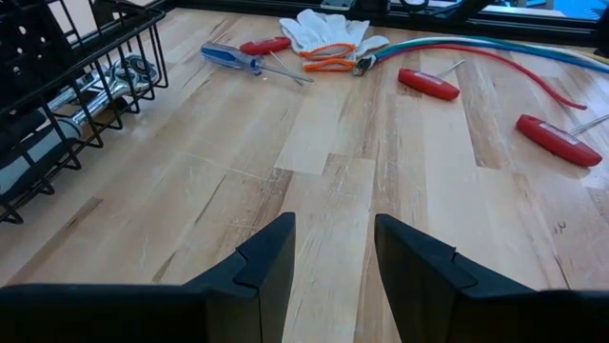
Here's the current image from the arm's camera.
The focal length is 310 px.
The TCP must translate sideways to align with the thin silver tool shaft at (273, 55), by 6.2 centimeters to the left.
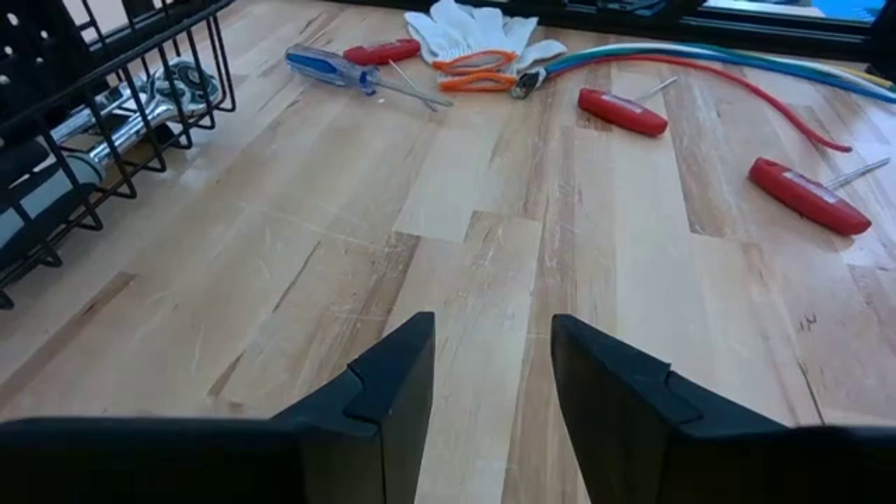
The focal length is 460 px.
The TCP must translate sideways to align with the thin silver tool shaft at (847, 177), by 28.7 centimeters to the right.
